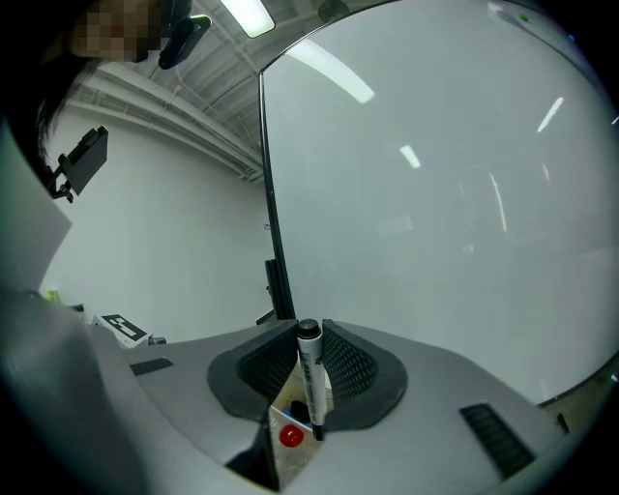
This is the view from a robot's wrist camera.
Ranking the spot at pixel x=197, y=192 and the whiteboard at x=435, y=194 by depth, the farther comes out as the spot at pixel x=197, y=192.
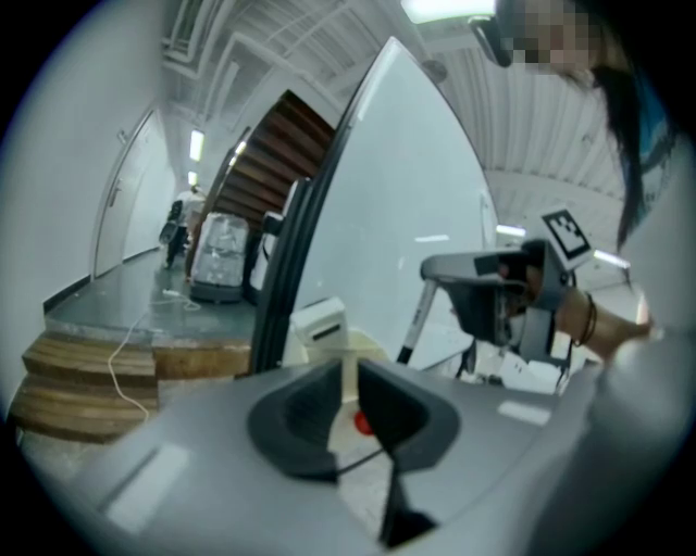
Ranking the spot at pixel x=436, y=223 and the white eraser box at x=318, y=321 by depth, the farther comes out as the spot at pixel x=436, y=223.
